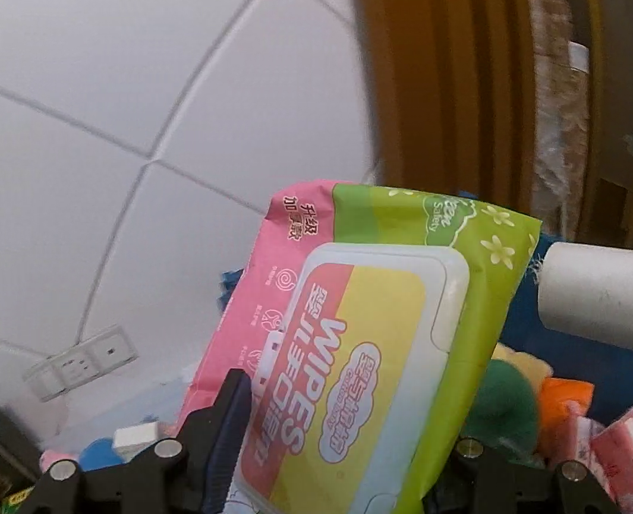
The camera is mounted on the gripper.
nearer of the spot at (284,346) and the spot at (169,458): spot at (169,458)
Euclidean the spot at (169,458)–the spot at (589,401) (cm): 47.7
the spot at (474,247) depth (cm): 9.2
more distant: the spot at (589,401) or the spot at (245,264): spot at (245,264)
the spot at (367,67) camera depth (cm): 69.0
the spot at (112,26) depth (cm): 42.7
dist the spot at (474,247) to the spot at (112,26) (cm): 61.7
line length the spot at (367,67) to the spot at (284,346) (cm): 72.7
